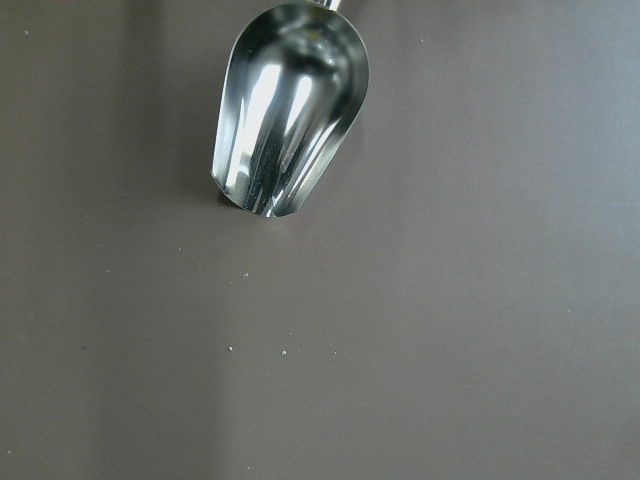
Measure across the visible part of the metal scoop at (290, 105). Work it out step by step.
True span ≈ 9.3 cm
Endpoints: (222, 92), (355, 119)
Span in pixels = √((355 - 222)² + (119 - 92)²) = 136 px
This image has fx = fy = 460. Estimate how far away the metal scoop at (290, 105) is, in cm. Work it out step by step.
Distance from the camera = focal length · true span / span in pixels = 460 · 9.3 / 136 = 31.5 cm
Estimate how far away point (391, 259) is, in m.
0.351
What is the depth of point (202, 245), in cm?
34.4
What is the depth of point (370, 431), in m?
0.343
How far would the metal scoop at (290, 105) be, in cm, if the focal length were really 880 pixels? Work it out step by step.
Distance from the camera = focal length · true span / span in pixels = 880 · 9.3 / 136 = 60.2 cm
